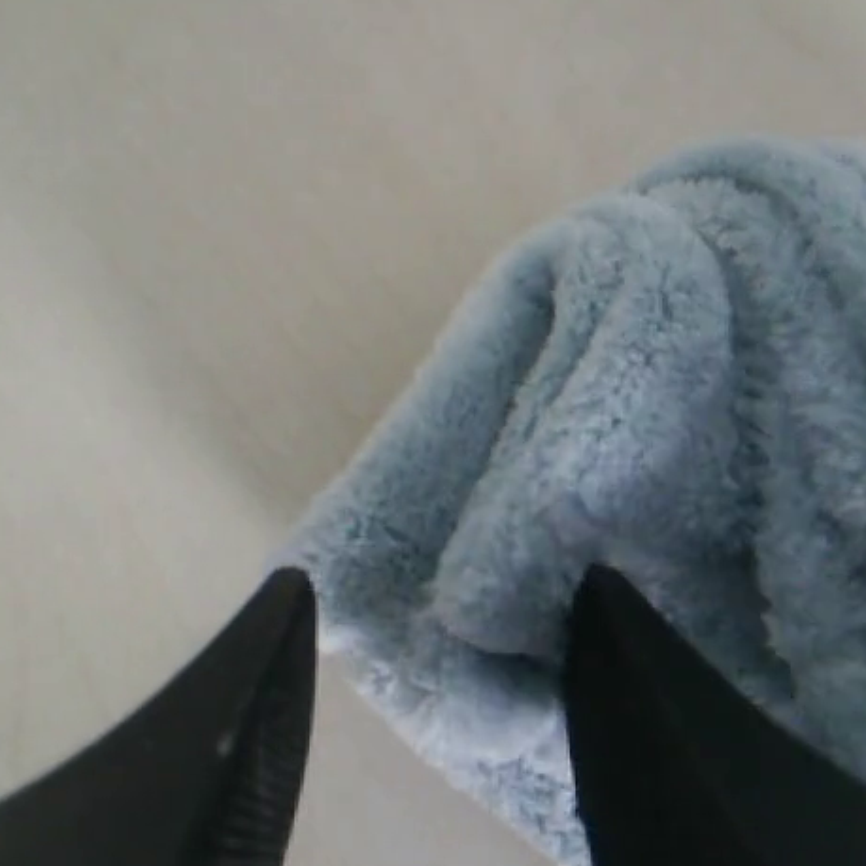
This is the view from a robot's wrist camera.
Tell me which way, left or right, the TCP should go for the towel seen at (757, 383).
Right
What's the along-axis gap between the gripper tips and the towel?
16 millimeters
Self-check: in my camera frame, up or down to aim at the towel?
Up
